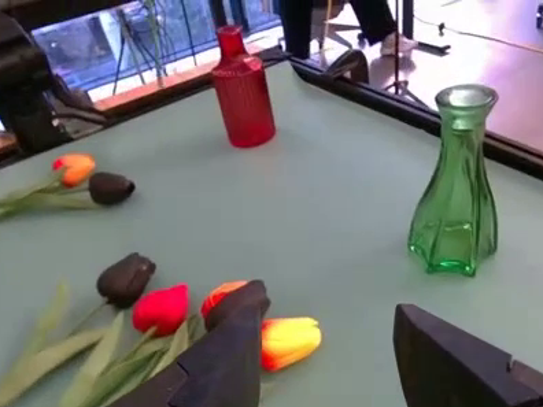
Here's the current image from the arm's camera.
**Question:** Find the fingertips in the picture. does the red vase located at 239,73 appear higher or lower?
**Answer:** In the picture, the red vase located at 239,73 appears higher than the fingertips.

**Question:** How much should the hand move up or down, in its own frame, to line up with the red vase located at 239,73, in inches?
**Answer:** The gripper's vertical error to the red vase located at 239,73, expressed in its own frame, is 2.5 inches up.

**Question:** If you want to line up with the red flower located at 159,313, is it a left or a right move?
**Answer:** Pretty sure it's left.

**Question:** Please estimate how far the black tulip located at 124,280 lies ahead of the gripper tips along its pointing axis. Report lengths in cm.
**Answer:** It's 21.5 centimetres.

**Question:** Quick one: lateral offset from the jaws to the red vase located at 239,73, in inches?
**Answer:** 2.8 inches to the left or so.

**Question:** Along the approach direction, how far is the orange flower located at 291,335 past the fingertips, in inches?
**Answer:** Around 5.8 inches to go.

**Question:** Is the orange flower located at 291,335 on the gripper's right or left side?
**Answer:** Hmm, left.

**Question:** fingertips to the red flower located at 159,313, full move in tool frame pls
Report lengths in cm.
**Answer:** In gripper coordinates, the offset from the fingertips to the red flower located at 159,313 is 10.7 centimetres to the left, 9.9 centimetres down and 18.2 centimetres forward.

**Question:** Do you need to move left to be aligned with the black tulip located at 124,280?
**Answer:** Yes

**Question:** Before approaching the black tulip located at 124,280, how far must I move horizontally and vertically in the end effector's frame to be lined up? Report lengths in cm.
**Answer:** Move 14.4 centimetres to the left and 8.9 centimetres down.

